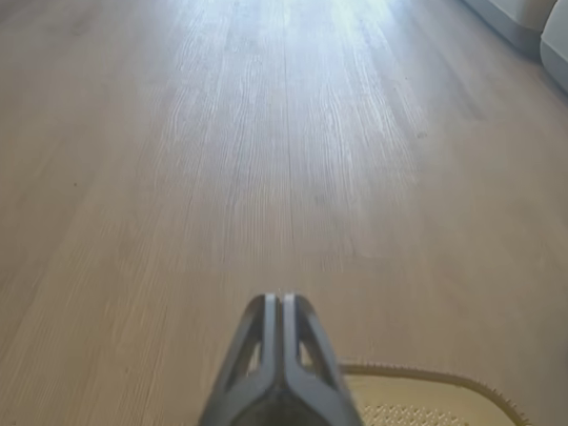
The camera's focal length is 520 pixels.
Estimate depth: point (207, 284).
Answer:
77 centimeters
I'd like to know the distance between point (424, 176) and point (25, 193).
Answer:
77 centimeters
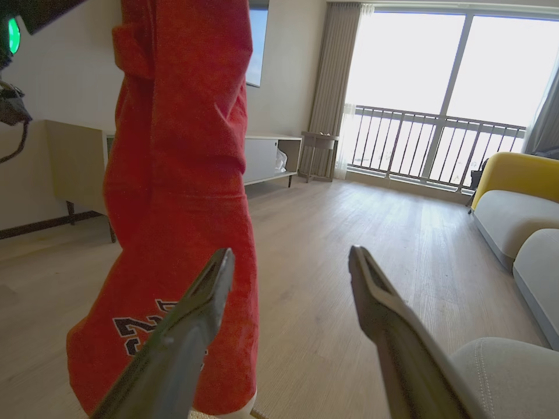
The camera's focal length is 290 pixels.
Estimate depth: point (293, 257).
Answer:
142 centimeters
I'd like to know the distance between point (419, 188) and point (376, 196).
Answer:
74 centimeters
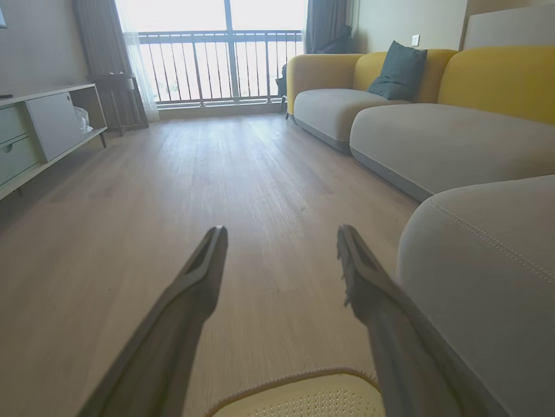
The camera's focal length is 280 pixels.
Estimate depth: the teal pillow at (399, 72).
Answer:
182 centimeters
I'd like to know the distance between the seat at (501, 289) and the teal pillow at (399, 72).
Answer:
181 centimeters
